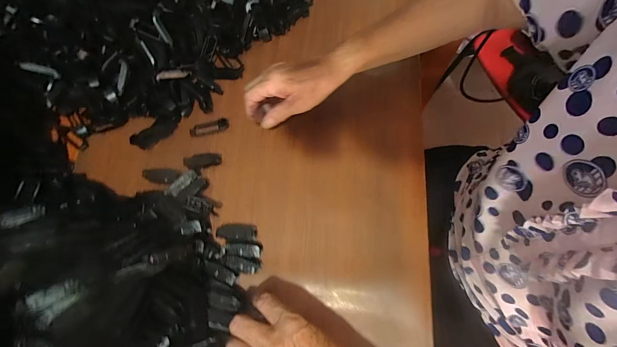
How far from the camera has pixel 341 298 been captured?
339mm

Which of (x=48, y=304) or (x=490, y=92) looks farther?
(x=490, y=92)

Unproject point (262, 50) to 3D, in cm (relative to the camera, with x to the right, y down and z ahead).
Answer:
(-7.7, -20.5, 47.6)

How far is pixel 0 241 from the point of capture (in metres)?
0.29

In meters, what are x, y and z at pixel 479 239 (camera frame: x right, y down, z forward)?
(0.212, 0.082, 0.352)

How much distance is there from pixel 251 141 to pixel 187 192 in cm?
11.1

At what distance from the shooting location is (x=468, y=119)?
1.08 metres

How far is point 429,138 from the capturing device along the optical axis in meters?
1.15

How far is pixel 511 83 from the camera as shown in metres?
0.80

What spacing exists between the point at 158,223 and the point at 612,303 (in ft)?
1.39

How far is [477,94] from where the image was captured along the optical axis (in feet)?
3.33

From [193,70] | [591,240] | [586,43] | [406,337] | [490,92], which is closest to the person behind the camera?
[591,240]

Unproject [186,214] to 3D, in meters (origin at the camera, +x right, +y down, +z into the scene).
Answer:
(-0.152, 0.051, 0.354)

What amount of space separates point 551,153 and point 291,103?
0.866ft

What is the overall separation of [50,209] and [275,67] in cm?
30.3

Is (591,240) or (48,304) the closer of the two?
(591,240)

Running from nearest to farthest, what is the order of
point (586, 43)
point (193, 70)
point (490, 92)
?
point (586, 43)
point (193, 70)
point (490, 92)

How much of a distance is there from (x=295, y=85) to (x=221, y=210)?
0.19m

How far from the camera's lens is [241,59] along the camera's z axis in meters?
0.47

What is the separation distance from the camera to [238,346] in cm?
25.8

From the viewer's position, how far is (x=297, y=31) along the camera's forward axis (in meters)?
0.50

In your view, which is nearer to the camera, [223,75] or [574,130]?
[574,130]

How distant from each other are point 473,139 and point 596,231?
1.02 meters
